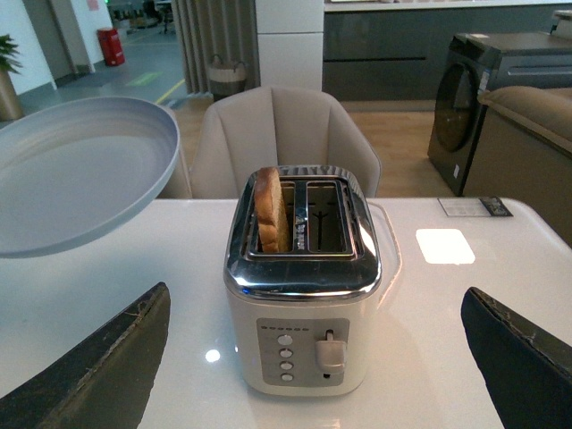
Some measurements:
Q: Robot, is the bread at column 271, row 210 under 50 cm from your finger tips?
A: Yes.
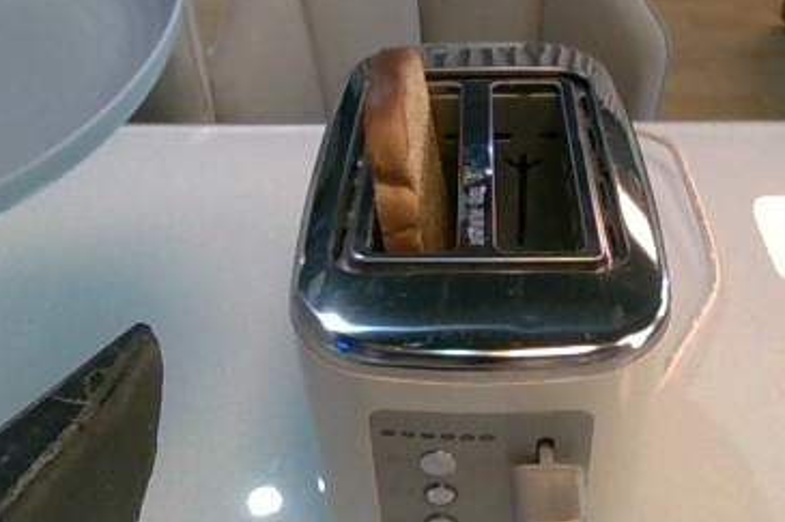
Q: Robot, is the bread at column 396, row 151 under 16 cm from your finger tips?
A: No.
